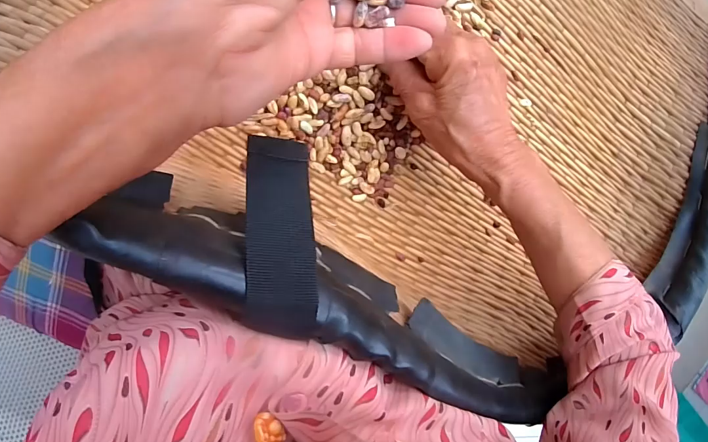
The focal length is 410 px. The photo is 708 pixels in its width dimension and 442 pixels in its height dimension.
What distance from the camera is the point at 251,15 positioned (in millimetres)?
94

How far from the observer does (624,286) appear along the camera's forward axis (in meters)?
0.21

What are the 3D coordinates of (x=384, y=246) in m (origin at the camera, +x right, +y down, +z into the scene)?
(0.025, 0.021, 0.333)

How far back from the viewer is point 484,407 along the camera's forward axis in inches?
9.02

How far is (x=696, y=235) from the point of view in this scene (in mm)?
290

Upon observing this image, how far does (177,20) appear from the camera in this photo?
0.270ft

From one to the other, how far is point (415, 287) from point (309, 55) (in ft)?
0.76

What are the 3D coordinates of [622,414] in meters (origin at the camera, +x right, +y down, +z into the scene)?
(0.173, 0.118, 0.191)

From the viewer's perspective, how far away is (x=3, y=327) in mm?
413

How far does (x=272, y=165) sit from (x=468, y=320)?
0.23 meters

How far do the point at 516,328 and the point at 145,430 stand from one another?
30.9 cm

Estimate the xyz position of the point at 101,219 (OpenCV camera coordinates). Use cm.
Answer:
(-10.1, -0.1, 13.9)

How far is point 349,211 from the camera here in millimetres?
321

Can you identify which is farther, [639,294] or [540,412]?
[540,412]

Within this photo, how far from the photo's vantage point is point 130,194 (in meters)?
0.16

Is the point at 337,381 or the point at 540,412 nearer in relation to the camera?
the point at 337,381

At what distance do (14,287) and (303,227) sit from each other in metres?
0.47

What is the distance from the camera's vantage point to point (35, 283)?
399 millimetres

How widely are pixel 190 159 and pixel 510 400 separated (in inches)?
10.66

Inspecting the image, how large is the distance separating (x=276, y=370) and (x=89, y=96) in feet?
0.47
